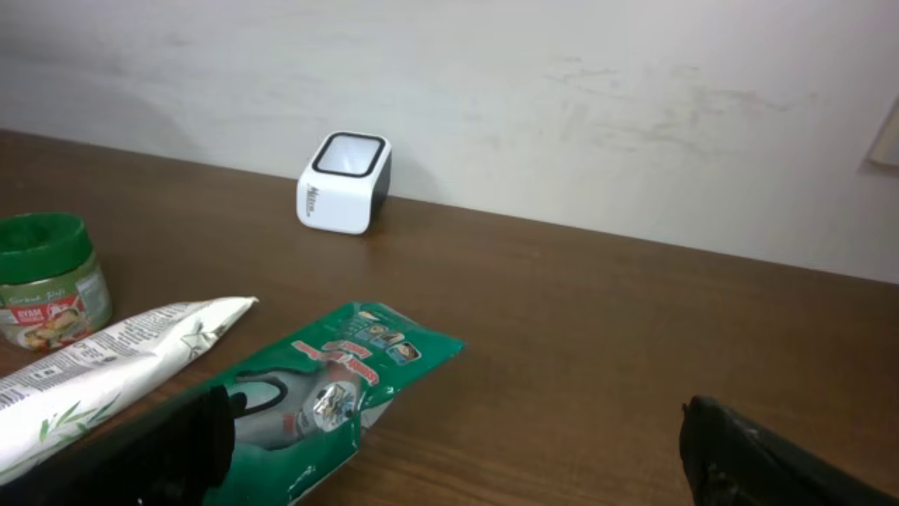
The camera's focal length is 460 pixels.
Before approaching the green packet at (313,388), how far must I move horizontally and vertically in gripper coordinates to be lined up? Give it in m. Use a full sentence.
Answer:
The gripper should go 0.085 meters to the left and 0.129 meters down.
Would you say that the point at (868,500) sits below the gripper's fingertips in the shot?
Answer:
Yes.
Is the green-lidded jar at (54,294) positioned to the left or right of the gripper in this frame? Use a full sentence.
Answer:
To grasp the green-lidded jar at (54,294), the jaws have to slide left.
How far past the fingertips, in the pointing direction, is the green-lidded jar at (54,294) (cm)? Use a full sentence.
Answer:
The remaining forward travel before the fingers are even with the green-lidded jar at (54,294) is 19.7 centimeters.
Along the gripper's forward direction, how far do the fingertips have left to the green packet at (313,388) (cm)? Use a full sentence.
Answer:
In the pointing direction, the distance still to close between the jaws and the green packet at (313,388) is 15.5 centimeters.
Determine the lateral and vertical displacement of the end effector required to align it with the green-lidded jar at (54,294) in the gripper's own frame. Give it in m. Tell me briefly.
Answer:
Move 0.272 meters to the left and 0.085 meters down.
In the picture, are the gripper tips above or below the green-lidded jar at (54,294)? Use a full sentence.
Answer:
In the picture, the gripper tips are below the green-lidded jar at (54,294).
